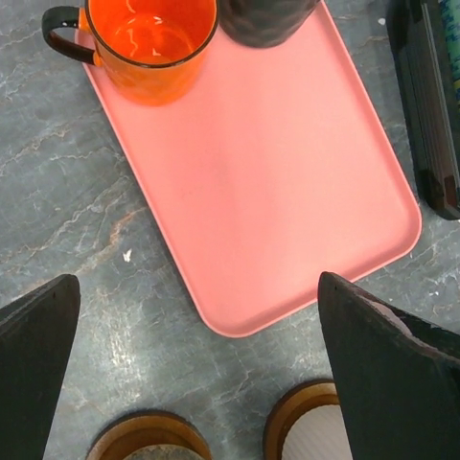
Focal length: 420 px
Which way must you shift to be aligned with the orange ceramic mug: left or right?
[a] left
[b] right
[a]
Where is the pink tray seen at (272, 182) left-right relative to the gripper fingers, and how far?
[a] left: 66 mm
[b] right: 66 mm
[b]
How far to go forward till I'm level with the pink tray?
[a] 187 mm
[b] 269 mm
[a]
